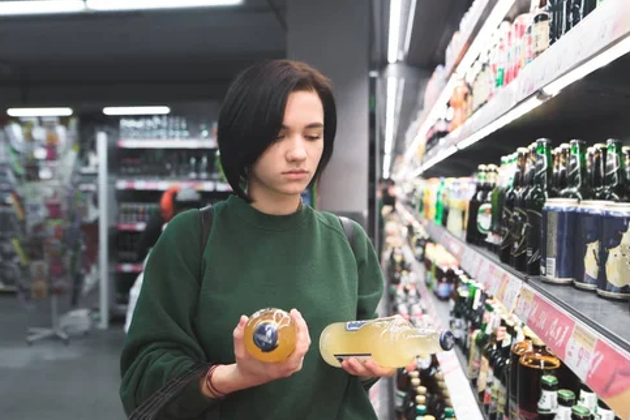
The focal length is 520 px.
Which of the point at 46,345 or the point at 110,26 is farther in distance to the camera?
the point at 110,26

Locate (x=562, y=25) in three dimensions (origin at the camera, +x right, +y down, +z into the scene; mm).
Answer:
(655, -487, 1357)

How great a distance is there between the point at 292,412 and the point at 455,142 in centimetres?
167

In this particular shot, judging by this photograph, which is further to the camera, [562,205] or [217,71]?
[217,71]

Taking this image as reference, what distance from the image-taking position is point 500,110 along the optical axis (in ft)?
5.07

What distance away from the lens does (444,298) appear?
3.72m

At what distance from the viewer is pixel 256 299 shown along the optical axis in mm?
1097

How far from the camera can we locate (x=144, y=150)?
6934 millimetres

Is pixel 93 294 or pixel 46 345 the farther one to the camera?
pixel 93 294

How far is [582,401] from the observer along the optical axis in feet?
4.39

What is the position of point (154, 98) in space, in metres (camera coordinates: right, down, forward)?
(-3.40, -2.37, 11.13)

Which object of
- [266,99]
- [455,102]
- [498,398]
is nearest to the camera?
[266,99]

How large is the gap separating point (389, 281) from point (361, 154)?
120 inches

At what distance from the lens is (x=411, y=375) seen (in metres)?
3.24

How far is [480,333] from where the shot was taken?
228 cm

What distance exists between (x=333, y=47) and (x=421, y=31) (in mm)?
1039

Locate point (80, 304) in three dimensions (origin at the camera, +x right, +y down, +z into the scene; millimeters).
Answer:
(-3757, 1514, 8480)

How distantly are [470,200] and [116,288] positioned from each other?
565cm

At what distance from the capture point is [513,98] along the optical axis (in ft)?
4.64

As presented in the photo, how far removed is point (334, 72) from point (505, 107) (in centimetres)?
248

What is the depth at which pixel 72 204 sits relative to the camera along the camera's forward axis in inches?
245

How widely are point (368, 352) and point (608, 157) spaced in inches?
32.3

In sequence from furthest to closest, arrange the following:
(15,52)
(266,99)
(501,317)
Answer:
(15,52), (501,317), (266,99)
